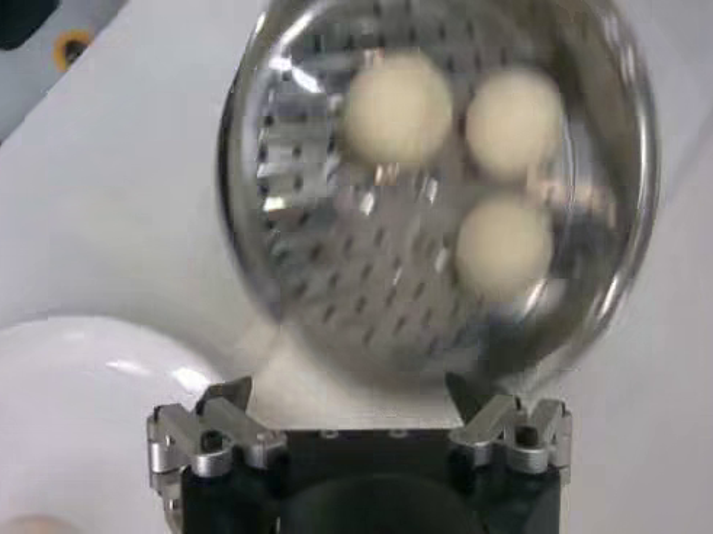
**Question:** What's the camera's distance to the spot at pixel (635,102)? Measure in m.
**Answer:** 0.345 m

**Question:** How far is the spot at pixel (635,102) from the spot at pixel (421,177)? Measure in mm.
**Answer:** 155 mm

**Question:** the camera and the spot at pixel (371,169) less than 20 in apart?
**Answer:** Yes

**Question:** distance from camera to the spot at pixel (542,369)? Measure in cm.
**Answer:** 32.7 cm

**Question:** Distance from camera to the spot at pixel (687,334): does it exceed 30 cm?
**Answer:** Yes

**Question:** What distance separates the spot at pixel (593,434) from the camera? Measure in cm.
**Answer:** 61.1 cm

